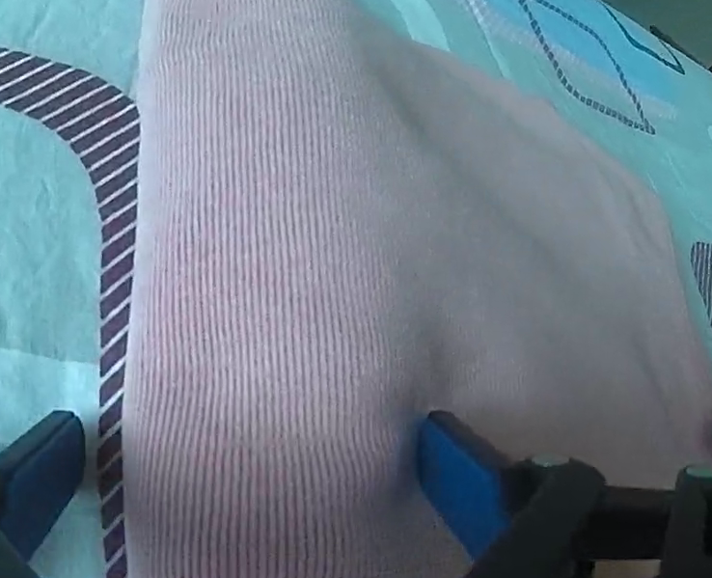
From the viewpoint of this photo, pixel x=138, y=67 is 20.9cm away.
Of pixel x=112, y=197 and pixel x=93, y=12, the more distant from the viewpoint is pixel x=93, y=12.
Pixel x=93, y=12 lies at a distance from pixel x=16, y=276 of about 10.3cm.
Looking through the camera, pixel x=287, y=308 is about 14.8cm away.
